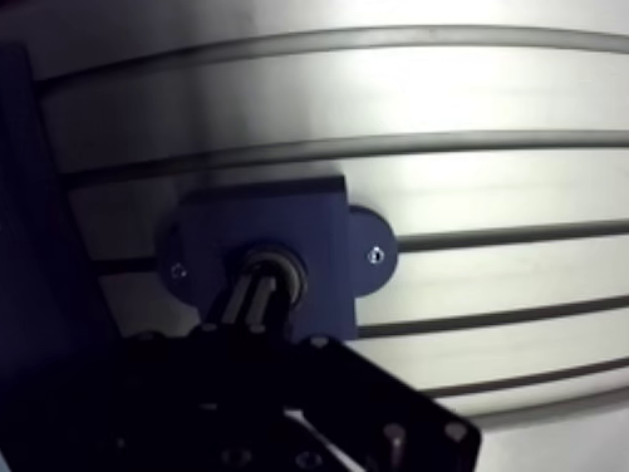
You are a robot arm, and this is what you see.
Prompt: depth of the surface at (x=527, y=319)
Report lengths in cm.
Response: 25.3 cm

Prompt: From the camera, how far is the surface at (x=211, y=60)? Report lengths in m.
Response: 0.205 m

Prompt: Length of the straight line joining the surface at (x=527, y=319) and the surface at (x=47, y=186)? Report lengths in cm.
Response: 26.6 cm

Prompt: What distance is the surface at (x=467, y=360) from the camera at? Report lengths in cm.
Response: 26.1 cm

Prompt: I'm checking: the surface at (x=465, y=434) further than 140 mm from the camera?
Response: no

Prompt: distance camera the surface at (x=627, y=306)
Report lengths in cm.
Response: 24.8 cm

